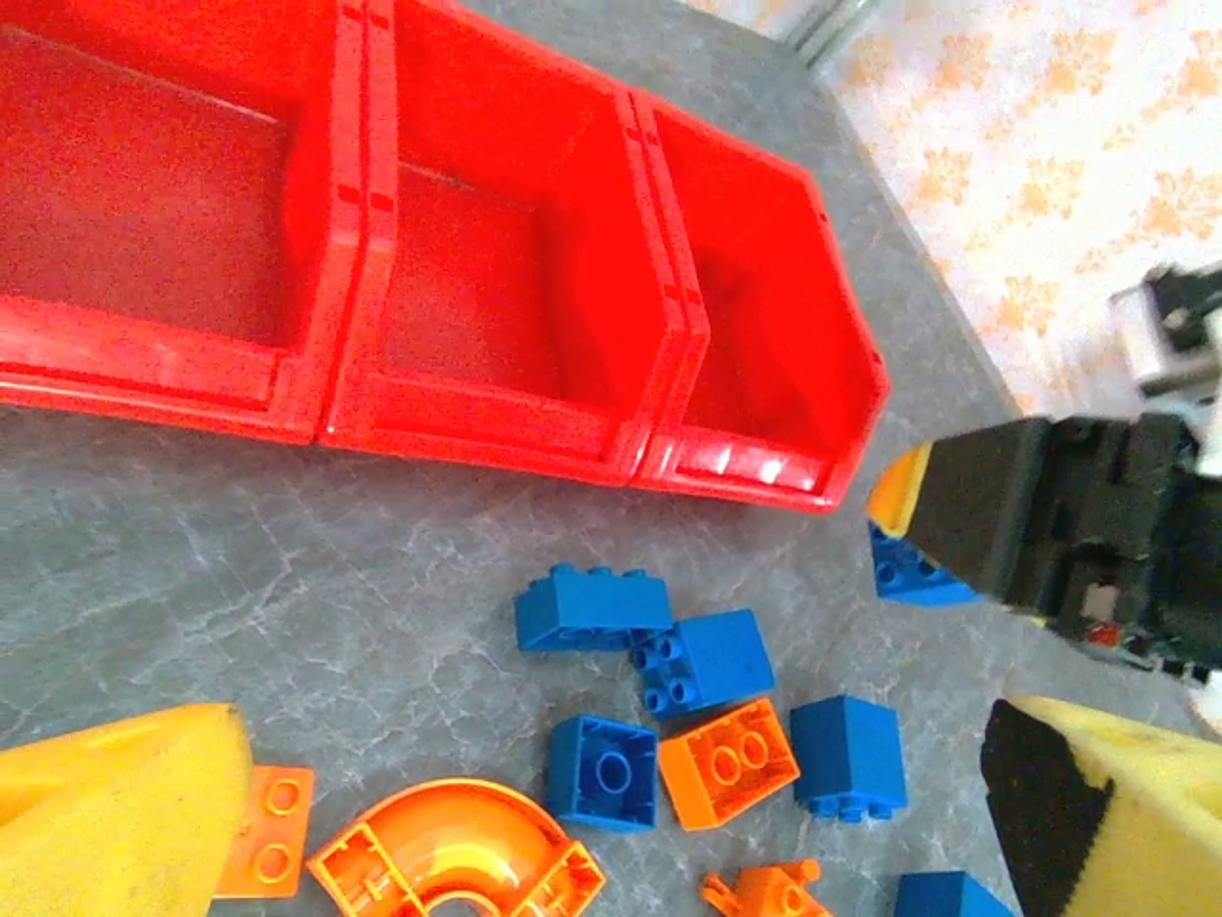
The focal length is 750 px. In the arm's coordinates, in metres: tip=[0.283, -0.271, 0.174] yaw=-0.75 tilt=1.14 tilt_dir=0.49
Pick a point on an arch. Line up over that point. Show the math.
Arch: pixel (455, 862)
Going straight down, the gripper lands at: (301, 850)
Gap right in the image ≈ 0.044 m
Gap up in the image ≈ 0.000 m
Image right, in the arm's axes = (cos(yaw), sin(yaw)) = (cos(-0.75), sin(-0.75)) = (0.732, -0.682)
Image up, in the arm's axes = (-sin(yaw), cos(yaw)) = (0.682, 0.732)
Move = gap right × image right + gap up × image up = 0.044 × (0.732, -0.682) + 0.000 × (0.682, 0.732) = (0.032, -0.030) m
New position = tip + move = (0.283, -0.271) + (0.032, -0.030) = (0.315, -0.301) m
Distance to move = √(0.032² + (-0.030)²) = 0.044 m
Lined up to begin with (within 0.02 m)? 0.044 ≥ 0.02, so no
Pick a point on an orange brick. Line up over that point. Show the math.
Orange brick: pixel (726, 763)
Going straight down, the gripper lands at: (301, 850)
Gap right in the image ≈ 0.143 m
Gap up in the image ≈ 0.036 m
Image right, in the arm's axes = (cos(yaw), sin(yaw)) = (cos(-0.75), sin(-0.75)) = (0.732, -0.682)
Image up, in the arm's axes = (-sin(yaw), cos(yaw)) = (0.682, 0.732)
Move = gap right × image right + gap up × image up = 0.143 × (0.732, -0.682) + 0.036 × (0.682, 0.732) = (0.129, -0.071) m
New position = tip + move = (0.283, -0.271) + (0.129, -0.071) = (0.412, -0.342) m
Distance to move = √(0.129² + (-0.071)²) = 0.147 m
Lined up to begin with (within 0.02 m)? 0.147 ≥ 0.02, so no
